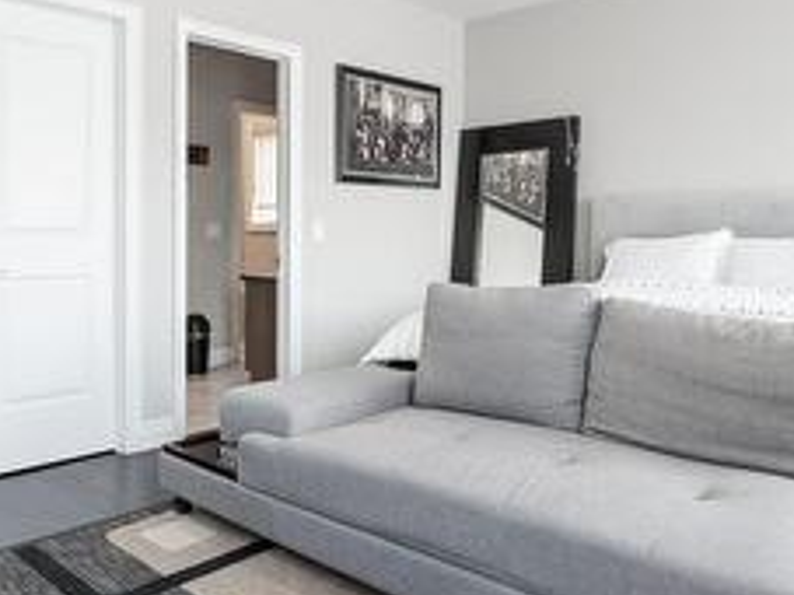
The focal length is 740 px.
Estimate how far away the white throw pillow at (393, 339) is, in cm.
351.4
